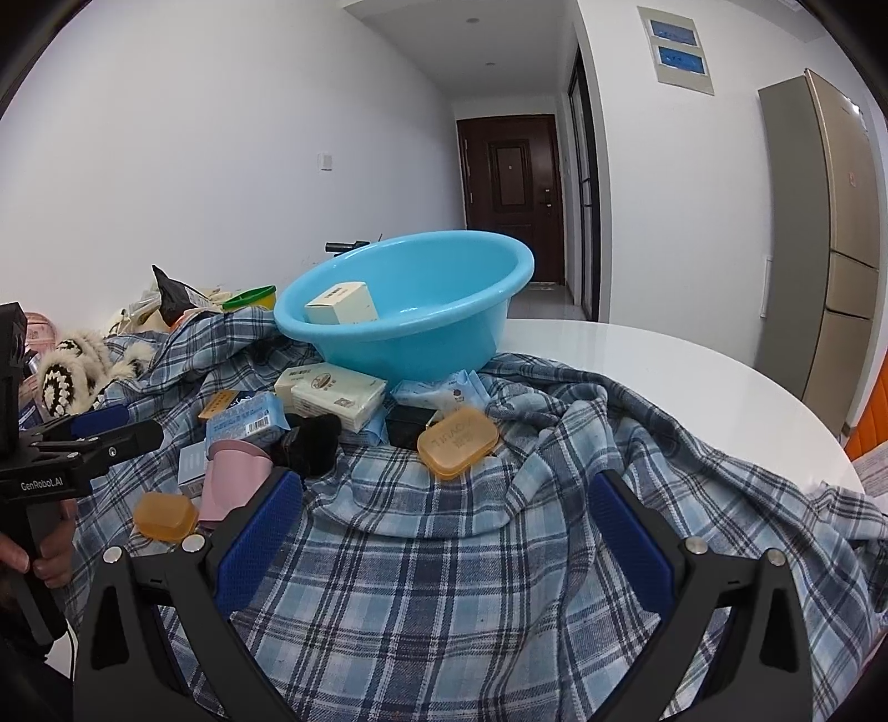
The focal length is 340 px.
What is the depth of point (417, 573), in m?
0.18
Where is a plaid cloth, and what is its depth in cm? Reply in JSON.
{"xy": [444, 582], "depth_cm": 17.0}
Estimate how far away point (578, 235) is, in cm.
305.9
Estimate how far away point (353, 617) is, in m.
0.15
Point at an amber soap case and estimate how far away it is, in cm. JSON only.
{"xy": [457, 441], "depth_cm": 25.5}
